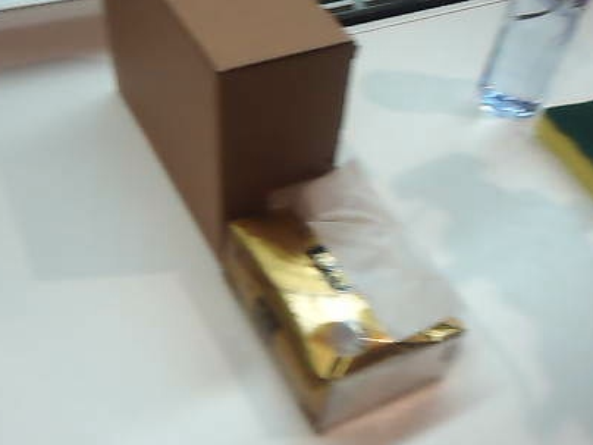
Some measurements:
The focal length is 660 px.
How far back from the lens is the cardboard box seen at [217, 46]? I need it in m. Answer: I'd say 0.375 m.
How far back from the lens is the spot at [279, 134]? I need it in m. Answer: I'd say 0.415 m.
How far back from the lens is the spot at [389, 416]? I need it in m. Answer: I'd say 0.422 m.
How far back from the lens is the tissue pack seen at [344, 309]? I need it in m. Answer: I'd say 0.396 m.
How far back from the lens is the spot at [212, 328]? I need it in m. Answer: I'd say 0.451 m.
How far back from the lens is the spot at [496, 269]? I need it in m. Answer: I'd say 0.518 m.
